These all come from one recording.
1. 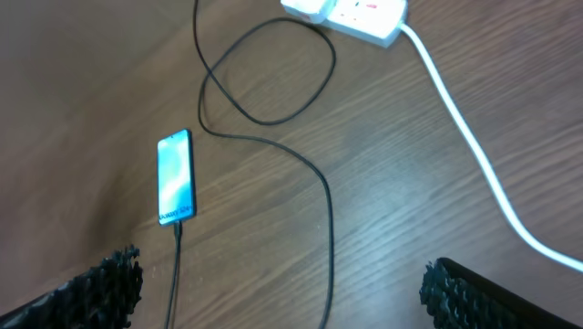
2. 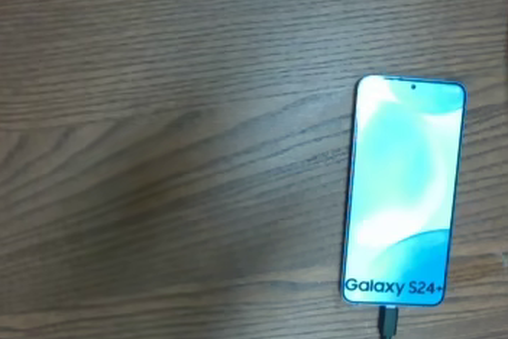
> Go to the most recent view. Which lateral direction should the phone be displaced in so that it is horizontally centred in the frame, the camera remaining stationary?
left
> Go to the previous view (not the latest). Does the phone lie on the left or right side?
left
